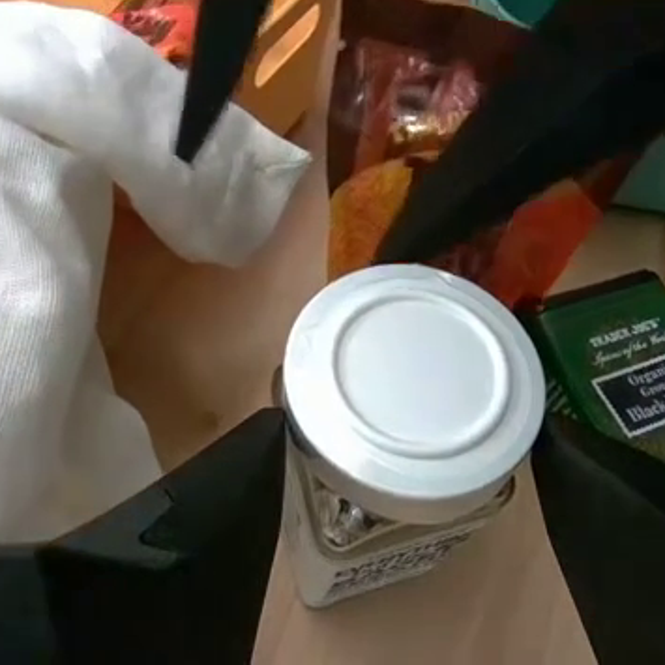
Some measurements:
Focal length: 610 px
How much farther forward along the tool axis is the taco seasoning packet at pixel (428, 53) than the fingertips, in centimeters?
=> 5.8 cm.
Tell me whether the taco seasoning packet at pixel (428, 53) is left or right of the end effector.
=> Right.
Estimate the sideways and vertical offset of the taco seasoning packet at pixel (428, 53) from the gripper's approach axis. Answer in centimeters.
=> Right: 1.0 cm / up: 6.8 cm.
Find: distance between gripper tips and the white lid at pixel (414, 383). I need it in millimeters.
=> 14 mm.
